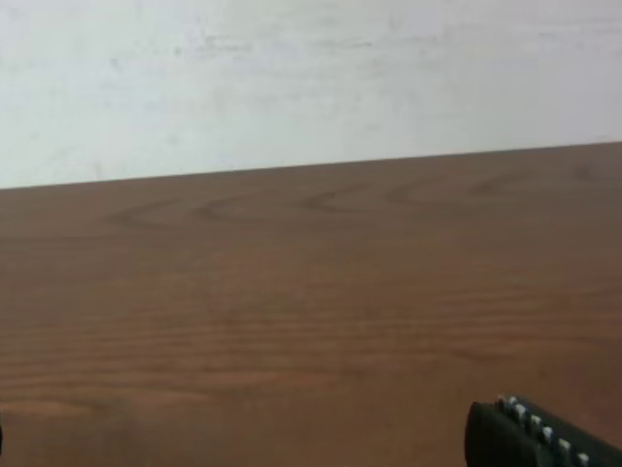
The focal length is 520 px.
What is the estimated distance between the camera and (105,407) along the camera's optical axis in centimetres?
29.7

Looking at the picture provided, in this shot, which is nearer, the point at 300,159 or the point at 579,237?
the point at 579,237

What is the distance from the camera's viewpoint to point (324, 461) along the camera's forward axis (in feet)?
0.92

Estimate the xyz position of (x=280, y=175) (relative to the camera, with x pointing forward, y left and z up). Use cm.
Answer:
(61.3, 3.9, 6.8)

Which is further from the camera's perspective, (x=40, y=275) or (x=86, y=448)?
(x=40, y=275)

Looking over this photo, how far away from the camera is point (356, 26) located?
0.58m

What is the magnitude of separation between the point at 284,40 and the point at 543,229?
1.072ft

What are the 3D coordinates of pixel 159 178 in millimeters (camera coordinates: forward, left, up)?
(594, 180, 65)

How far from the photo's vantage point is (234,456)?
0.28m

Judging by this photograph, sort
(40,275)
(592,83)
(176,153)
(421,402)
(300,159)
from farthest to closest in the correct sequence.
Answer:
(592,83) > (300,159) > (176,153) > (40,275) > (421,402)

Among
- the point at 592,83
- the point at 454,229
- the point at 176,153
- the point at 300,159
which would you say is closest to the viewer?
the point at 454,229

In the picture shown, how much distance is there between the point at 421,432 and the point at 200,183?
38.1 centimetres

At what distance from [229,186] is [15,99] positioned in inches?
9.80

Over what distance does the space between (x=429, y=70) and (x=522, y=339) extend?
36.4 centimetres

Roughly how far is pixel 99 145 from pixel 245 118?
0.17 m

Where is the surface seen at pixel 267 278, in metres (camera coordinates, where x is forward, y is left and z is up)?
(0.427, 0.037, -0.037)

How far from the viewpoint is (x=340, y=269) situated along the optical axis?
448 mm

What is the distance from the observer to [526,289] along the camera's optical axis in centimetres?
43.7

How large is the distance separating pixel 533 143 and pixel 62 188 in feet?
1.97

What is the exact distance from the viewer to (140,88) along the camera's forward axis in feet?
1.79

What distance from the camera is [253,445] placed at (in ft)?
0.94

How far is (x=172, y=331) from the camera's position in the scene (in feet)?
1.19

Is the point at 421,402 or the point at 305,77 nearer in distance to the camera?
the point at 421,402
